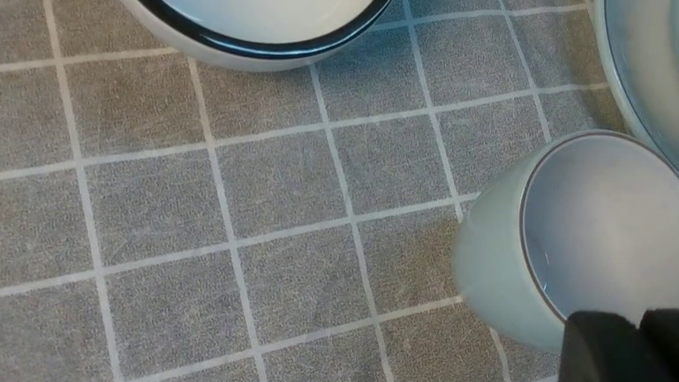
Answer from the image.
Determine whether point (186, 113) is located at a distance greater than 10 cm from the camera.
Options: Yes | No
Yes
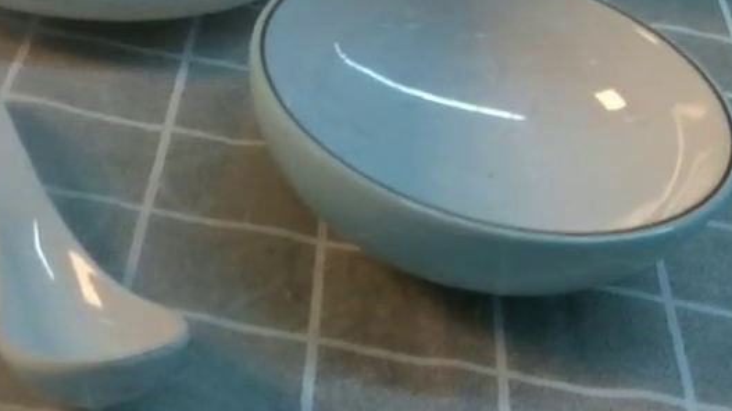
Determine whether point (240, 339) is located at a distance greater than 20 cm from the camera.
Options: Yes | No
Yes
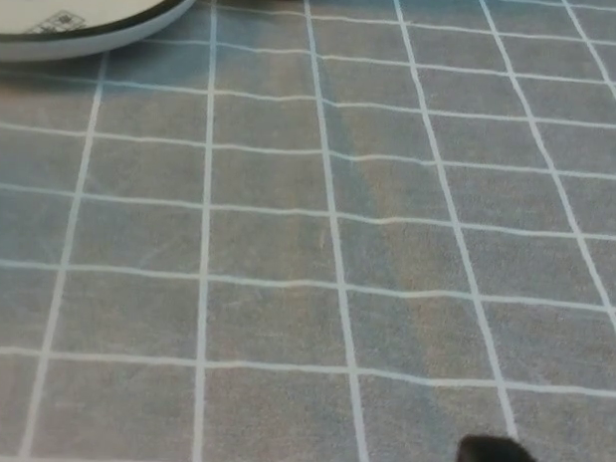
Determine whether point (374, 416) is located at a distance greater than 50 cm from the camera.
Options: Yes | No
No
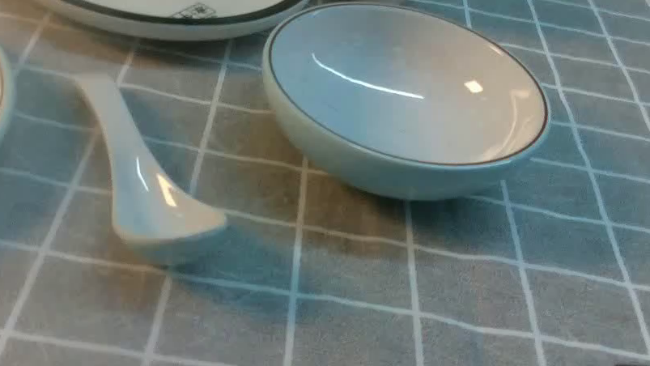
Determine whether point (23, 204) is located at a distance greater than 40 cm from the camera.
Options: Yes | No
No
